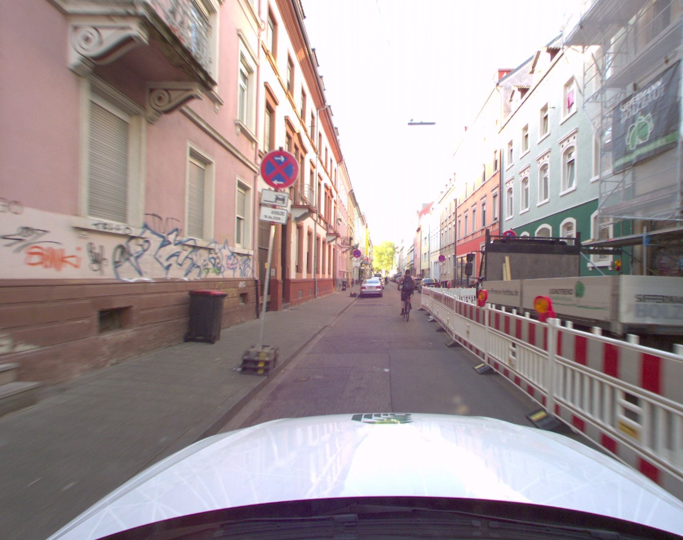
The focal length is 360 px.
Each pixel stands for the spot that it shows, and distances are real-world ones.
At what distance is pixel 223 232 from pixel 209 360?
430 centimetres

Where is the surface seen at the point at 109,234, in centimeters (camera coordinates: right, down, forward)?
(-337, -51, 573)

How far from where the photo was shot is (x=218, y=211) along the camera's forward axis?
30.4ft

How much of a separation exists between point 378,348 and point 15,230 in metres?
5.78

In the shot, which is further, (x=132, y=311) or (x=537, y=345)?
(x=132, y=311)

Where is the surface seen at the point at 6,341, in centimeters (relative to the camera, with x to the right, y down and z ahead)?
(-346, 74, 415)

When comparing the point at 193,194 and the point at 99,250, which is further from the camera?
the point at 193,194

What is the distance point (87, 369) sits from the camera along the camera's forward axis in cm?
518

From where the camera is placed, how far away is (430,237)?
56.6 metres

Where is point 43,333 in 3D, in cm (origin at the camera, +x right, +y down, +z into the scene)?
(-344, 74, 460)

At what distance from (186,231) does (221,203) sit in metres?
1.92

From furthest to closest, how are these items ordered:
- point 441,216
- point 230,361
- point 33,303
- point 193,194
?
1. point 441,216
2. point 193,194
3. point 230,361
4. point 33,303

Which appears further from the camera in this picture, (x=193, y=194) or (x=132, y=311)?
(x=193, y=194)

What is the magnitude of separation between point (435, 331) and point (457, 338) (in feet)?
7.05

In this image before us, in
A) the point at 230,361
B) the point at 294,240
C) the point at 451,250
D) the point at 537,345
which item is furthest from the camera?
the point at 451,250

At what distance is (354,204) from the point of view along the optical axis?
168 feet

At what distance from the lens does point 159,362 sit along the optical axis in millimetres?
5762

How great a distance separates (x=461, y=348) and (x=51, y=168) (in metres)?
7.08

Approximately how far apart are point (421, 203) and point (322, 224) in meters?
57.5

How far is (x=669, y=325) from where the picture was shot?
3647 mm

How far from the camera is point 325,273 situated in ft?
87.1

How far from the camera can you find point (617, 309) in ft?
12.0

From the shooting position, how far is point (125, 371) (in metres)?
5.27
